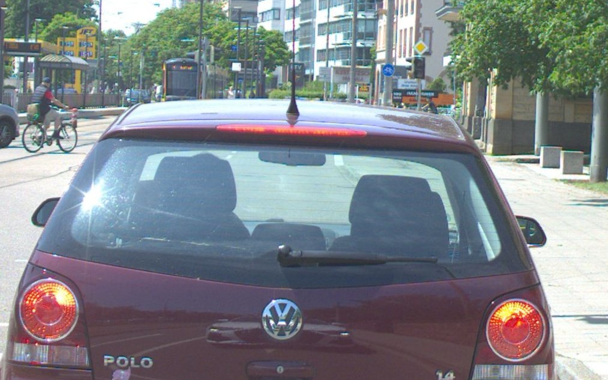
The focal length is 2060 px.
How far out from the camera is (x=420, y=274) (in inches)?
230

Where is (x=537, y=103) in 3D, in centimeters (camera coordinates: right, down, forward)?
(673, -246, 5927)

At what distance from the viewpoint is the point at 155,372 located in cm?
544

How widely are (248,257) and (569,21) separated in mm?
36106

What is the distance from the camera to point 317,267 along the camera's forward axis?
582 cm

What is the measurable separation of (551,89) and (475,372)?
4611 centimetres

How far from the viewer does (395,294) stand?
5.37 metres

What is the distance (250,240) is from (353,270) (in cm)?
111

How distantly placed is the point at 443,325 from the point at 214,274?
63 cm

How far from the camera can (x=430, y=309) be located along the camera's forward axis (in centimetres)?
541

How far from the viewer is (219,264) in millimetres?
6779

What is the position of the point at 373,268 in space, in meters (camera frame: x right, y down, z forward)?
(0.21, 0.23, 6.11)

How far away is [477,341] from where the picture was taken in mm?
5461

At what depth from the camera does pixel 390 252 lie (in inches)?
230

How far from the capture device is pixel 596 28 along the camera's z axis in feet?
132

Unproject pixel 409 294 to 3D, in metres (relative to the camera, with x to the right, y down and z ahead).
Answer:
(0.27, 0.27, 5.31)

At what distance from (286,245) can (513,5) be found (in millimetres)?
46285
